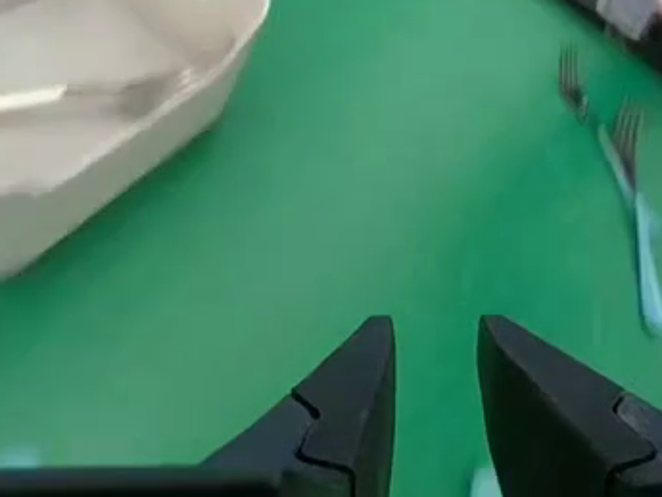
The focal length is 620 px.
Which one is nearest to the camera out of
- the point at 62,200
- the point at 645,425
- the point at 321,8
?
the point at 645,425

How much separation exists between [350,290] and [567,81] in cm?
29.8

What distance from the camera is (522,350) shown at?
0.287ft

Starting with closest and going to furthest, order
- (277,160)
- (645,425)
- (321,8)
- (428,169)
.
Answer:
(645,425)
(277,160)
(428,169)
(321,8)

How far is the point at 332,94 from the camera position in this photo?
16.24 inches

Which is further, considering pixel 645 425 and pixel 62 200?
pixel 62 200

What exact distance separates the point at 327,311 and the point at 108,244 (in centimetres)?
11.4

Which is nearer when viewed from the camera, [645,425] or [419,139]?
[645,425]

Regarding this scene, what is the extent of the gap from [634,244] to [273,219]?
0.873 ft

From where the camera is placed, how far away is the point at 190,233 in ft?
1.087

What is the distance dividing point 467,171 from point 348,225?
0.345ft

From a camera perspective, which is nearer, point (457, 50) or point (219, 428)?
point (219, 428)

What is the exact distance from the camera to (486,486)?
30.9 cm

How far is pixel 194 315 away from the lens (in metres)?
0.310

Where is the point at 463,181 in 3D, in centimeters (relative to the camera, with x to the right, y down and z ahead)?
(9.0, -4.5, 41.2)

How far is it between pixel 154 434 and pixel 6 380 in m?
0.065

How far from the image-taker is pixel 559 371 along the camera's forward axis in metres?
0.080

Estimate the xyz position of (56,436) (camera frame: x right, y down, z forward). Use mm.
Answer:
(-112, 77, 266)

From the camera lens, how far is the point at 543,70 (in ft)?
1.655

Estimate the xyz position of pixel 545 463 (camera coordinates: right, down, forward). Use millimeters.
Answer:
(26, 25, 72)

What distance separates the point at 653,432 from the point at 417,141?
366mm

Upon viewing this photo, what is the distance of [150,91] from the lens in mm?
358

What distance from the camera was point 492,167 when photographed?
42.7 centimetres
